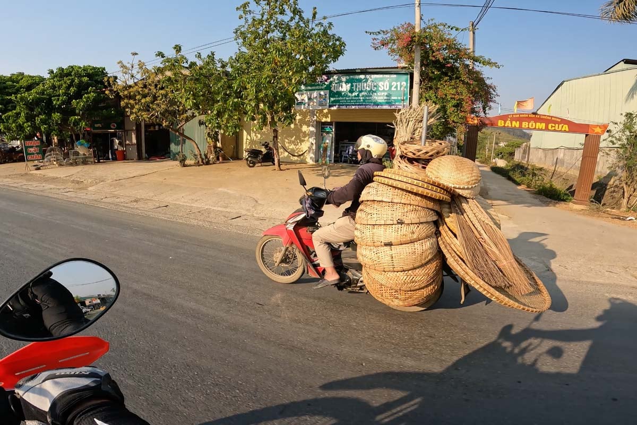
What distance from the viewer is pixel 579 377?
3.06 meters

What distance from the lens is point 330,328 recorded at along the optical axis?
383cm

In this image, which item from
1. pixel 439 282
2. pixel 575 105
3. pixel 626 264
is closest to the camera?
pixel 439 282

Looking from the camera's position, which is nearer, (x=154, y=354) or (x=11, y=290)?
(x=154, y=354)

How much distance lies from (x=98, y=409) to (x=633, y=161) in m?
12.6

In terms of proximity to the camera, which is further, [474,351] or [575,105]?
[575,105]

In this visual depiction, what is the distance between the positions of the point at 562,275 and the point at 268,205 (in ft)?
23.2

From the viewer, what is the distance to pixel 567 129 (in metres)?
10.9

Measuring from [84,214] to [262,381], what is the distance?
327 inches

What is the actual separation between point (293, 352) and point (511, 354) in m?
1.83

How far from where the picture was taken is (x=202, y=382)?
9.70 ft

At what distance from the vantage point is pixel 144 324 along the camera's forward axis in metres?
3.86

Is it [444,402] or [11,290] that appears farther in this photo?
[11,290]

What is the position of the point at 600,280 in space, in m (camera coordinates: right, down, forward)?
(3.79, 0.91, 5.46)

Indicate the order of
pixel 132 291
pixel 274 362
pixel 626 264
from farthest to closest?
1. pixel 626 264
2. pixel 132 291
3. pixel 274 362

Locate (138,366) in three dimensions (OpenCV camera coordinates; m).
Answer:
(-1.40, 1.20, 3.17)

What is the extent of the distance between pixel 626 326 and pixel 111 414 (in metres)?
4.63

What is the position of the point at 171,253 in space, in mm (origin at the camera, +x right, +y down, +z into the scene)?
(-2257, 633, 6250)

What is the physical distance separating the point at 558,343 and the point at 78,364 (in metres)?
3.72

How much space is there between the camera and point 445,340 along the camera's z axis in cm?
362

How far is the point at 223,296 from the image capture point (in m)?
4.57

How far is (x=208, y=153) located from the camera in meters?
20.6

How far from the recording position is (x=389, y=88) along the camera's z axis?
16.2 m
